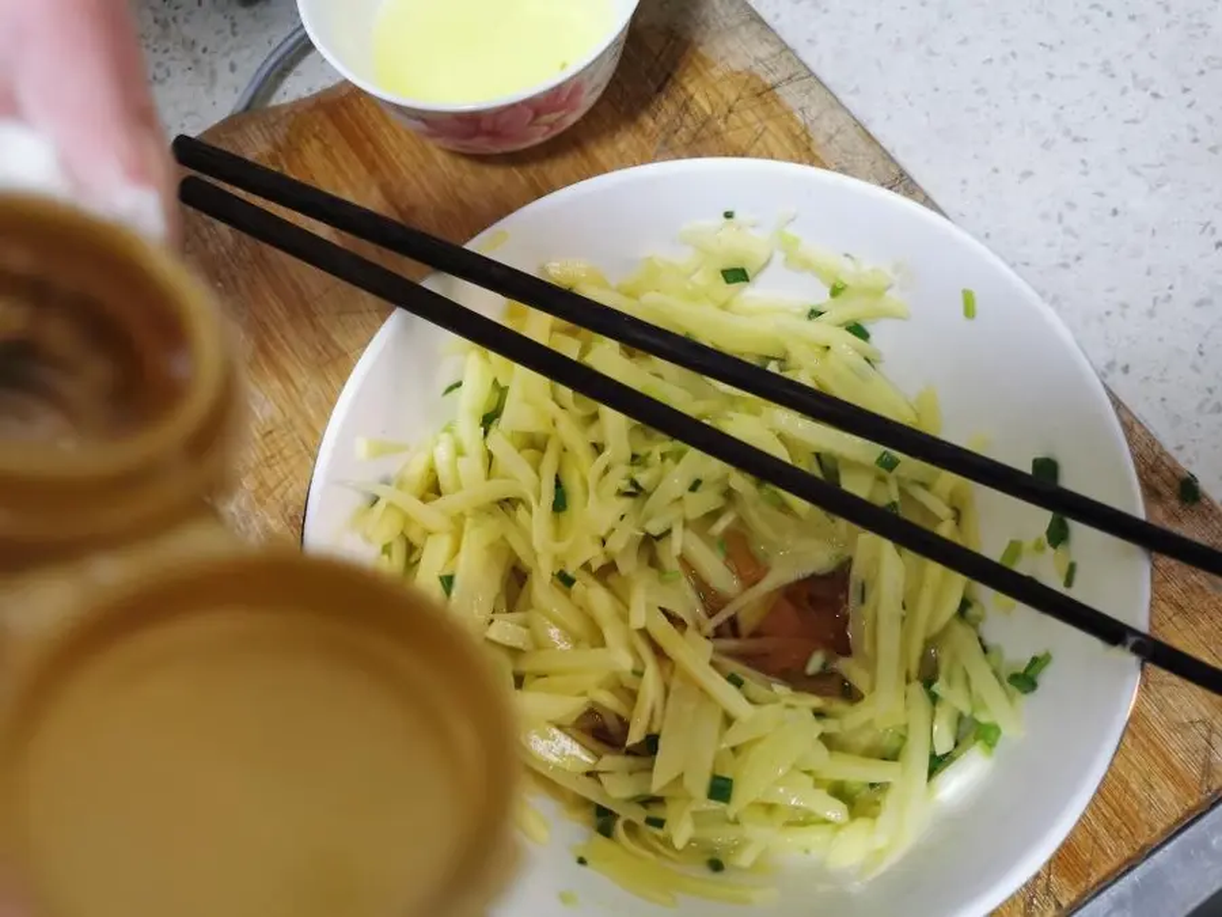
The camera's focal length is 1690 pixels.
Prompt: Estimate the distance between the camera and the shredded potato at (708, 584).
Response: 16.9 in

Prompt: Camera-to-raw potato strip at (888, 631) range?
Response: 16.2 in

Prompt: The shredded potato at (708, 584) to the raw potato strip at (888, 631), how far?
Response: 1.9 in

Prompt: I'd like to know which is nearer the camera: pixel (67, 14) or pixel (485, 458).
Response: pixel (67, 14)

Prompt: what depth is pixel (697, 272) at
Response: 17.5 in

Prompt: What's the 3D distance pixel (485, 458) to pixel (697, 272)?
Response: 3.0 in

